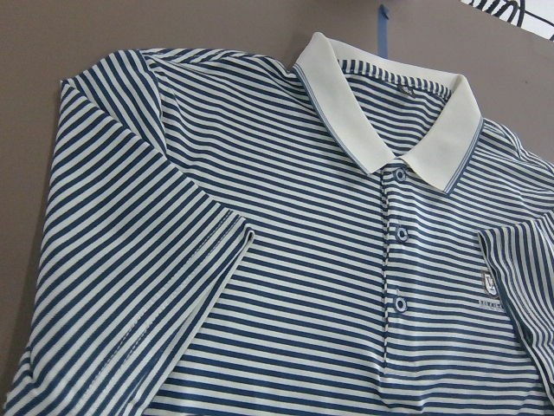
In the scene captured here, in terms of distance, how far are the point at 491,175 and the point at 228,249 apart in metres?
0.251

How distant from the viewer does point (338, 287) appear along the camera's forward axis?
10.52 inches

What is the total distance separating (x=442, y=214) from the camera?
321 millimetres

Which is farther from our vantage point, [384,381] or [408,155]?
[408,155]

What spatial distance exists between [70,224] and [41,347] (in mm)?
63

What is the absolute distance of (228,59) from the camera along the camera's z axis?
284 mm

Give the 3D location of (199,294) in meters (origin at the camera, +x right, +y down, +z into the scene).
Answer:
(-0.044, 0.048, 0.229)

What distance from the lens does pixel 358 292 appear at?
272mm

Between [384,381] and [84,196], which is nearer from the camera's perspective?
[84,196]

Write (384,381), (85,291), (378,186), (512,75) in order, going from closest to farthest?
(85,291), (384,381), (378,186), (512,75)

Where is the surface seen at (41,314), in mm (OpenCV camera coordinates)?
(-114, 50, 194)

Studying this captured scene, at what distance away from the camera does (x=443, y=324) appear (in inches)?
11.33

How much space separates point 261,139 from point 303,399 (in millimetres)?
169

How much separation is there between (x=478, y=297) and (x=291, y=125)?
7.68 inches

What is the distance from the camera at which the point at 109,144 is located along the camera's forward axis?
23.4 cm

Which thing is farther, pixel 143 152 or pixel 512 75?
pixel 512 75

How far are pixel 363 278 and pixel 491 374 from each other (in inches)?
4.73

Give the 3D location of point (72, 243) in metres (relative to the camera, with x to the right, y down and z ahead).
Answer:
(-0.108, 0.017, 0.211)

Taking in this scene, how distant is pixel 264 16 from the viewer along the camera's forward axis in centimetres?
32.0

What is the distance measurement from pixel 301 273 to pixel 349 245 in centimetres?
4.3

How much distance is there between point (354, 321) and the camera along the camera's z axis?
0.863ft

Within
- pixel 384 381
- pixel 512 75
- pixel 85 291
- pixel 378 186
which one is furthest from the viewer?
pixel 512 75

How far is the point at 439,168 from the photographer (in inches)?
12.73
